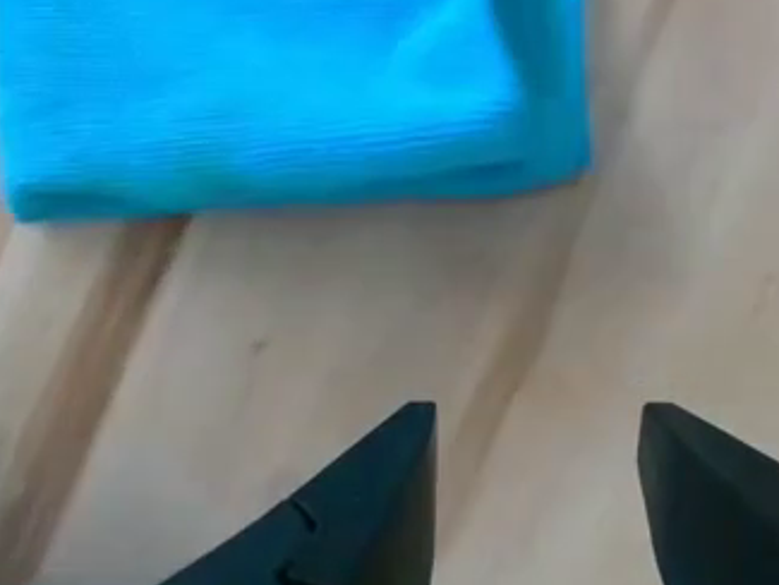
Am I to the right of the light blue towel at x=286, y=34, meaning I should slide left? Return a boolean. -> True
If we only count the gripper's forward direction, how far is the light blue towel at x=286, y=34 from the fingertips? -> 107 millimeters.
